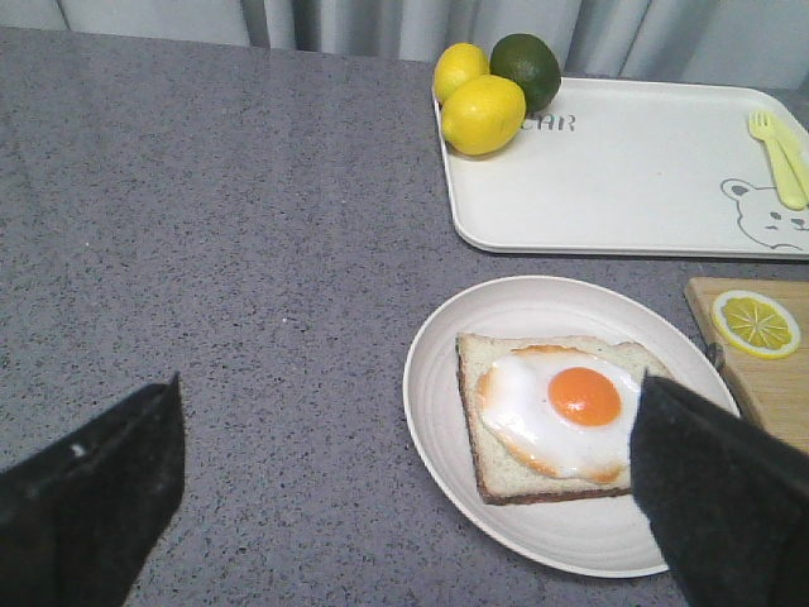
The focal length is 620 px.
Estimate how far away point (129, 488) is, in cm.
8.6
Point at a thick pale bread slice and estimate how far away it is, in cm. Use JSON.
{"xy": [507, 481], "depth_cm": 33.5}
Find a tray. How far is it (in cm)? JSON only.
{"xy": [630, 167], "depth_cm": 57.8}
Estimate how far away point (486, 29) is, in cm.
69.8
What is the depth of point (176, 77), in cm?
61.5
